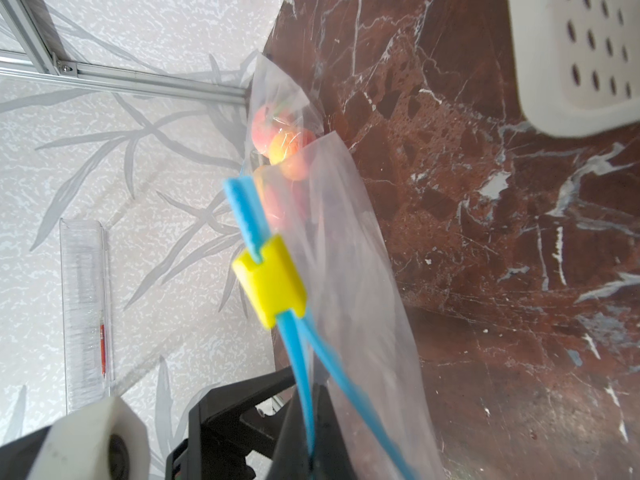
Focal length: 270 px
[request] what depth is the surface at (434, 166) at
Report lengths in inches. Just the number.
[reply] 9.2
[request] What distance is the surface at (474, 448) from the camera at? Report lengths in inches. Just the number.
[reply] 8.8
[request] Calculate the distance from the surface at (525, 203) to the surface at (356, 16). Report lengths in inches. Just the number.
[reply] 10.1
